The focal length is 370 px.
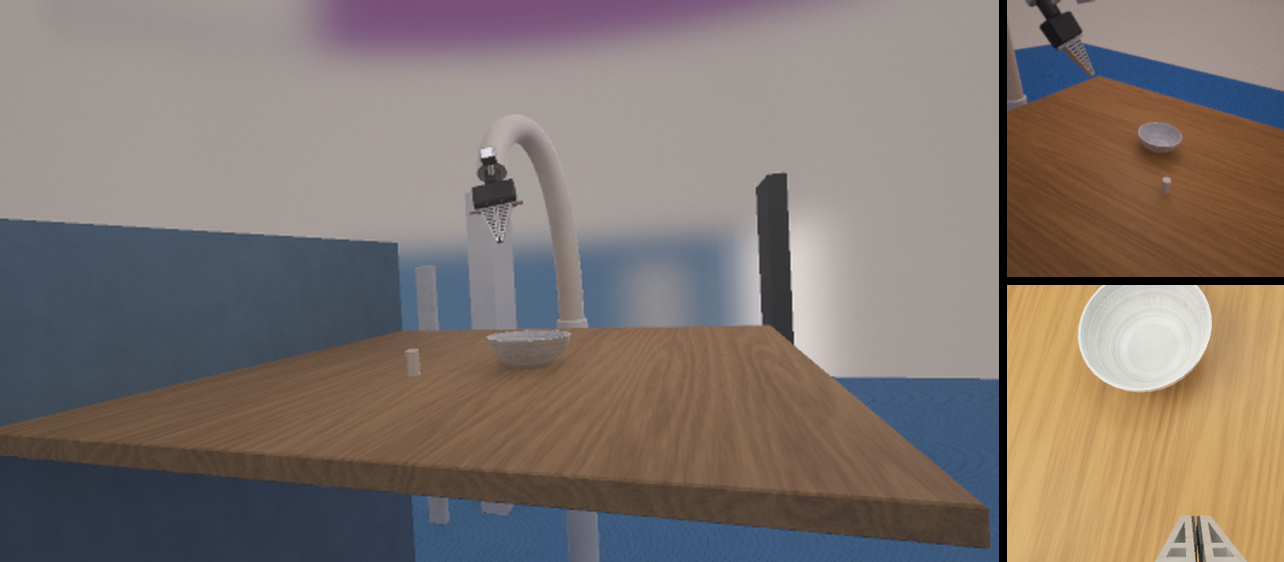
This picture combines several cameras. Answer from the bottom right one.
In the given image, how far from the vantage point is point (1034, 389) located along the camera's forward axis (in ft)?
1.578

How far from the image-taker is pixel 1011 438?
0.469 m

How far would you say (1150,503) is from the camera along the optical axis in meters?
0.411

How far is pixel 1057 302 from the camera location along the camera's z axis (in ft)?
1.669

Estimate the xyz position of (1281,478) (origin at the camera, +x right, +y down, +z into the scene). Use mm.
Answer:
(148, 60, 388)

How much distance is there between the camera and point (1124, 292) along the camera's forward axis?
450mm

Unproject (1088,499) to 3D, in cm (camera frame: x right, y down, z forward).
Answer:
(-6.5, 8.8, 42.8)

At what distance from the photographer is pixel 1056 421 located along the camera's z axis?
0.463 meters

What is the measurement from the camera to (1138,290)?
1.478ft

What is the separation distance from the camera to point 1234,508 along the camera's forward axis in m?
0.390

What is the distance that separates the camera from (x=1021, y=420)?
473mm

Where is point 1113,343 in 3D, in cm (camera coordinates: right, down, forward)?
(-3.9, -9.9, 46.1)
